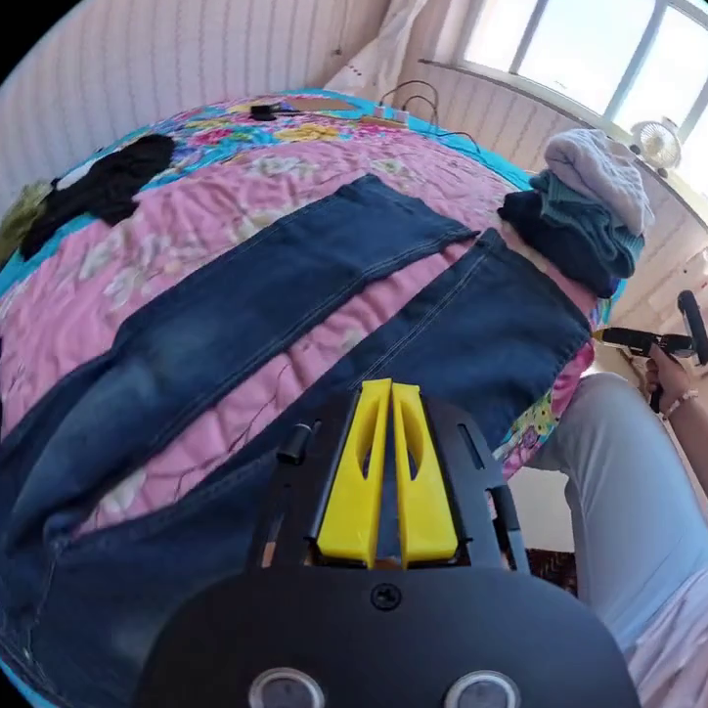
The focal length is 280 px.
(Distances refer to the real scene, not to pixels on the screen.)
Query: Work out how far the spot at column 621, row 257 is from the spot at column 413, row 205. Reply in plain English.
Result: It comes to 48.2 cm.
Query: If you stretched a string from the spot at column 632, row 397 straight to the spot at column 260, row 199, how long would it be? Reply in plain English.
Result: Close to 84.2 cm.
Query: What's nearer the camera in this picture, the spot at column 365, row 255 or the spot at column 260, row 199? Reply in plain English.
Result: Closer: the spot at column 365, row 255
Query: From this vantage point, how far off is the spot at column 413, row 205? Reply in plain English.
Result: It's 56.5 cm away.
